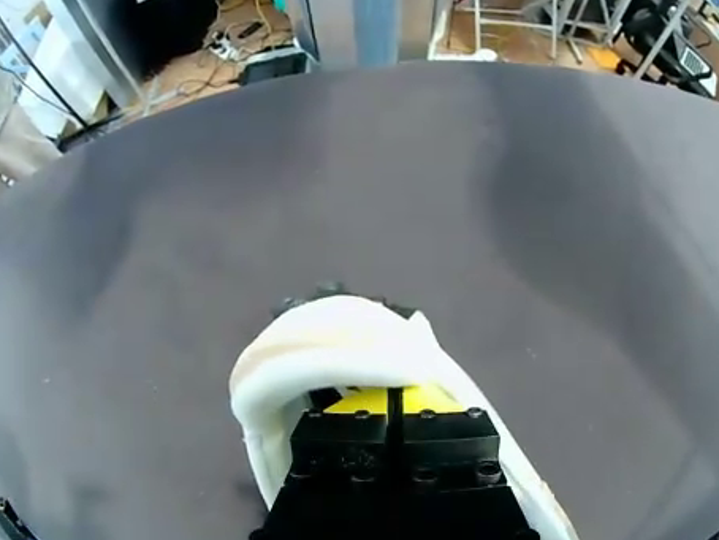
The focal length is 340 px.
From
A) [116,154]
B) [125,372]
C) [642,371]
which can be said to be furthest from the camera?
[116,154]

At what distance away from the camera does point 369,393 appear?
100mm

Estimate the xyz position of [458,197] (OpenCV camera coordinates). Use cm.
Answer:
(6.4, -4.7, 20.7)

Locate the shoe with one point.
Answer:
[320,342]

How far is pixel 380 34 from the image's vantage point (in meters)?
0.458

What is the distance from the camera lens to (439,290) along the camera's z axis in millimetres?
191

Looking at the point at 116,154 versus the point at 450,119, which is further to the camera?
the point at 116,154

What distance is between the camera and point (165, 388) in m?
0.189

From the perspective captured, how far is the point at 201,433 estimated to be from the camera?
0.179 metres

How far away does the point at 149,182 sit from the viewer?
9.34 inches

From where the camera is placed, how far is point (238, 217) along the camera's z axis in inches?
8.58

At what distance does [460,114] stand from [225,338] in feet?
0.748

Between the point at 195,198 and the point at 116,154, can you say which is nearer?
the point at 195,198

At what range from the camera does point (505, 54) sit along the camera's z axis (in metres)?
1.209

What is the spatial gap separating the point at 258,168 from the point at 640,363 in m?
0.303

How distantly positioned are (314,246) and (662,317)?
25.3 cm

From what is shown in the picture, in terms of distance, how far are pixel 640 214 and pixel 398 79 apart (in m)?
0.227

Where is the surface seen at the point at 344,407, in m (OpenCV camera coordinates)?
(-0.005, 0.041, 0.093)
